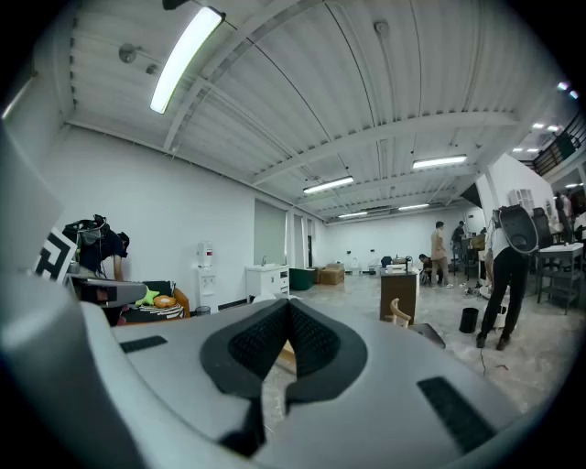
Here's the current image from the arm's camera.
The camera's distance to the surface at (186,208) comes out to 2.04 metres.
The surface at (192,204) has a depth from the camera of 2.14 metres.
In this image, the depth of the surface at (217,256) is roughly 2.44 metres.
